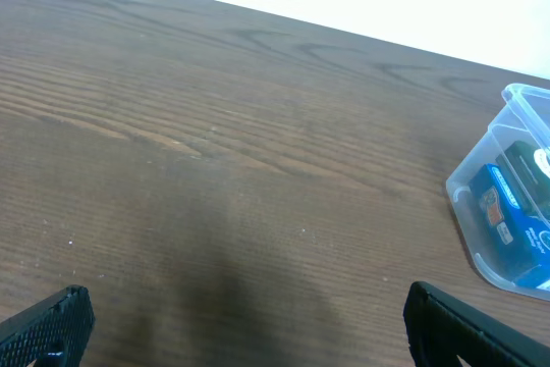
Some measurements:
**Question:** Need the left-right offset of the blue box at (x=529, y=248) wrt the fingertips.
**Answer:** Right by 0.188 meters.

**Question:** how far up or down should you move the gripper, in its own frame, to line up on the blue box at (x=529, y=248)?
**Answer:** Down by 0.059 meters.

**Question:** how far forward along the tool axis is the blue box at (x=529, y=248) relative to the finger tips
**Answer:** 0.102 meters.

